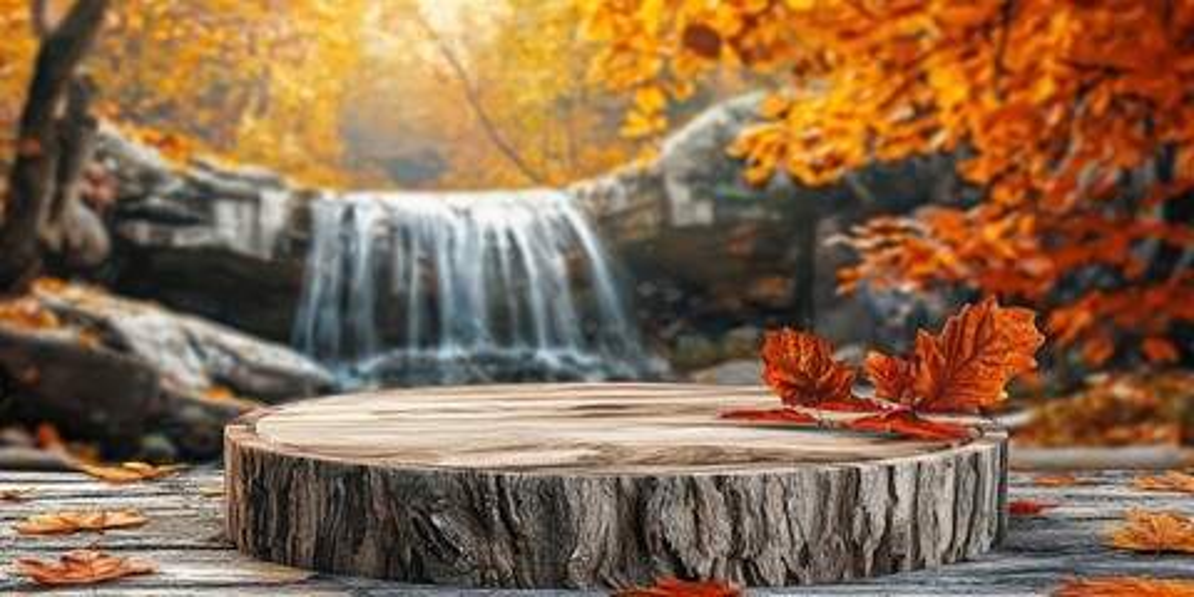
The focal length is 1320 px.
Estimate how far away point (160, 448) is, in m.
8.508
